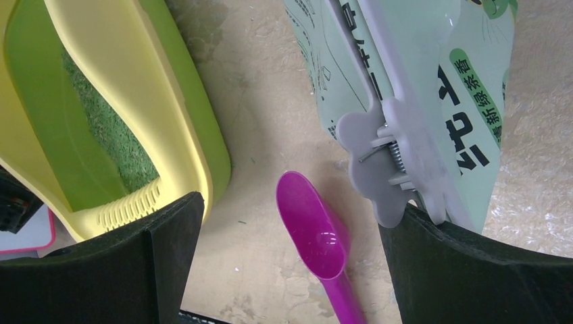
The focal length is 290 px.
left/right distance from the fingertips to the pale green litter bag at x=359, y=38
For the pale green litter bag at x=359, y=38: 0.026 m to the right.
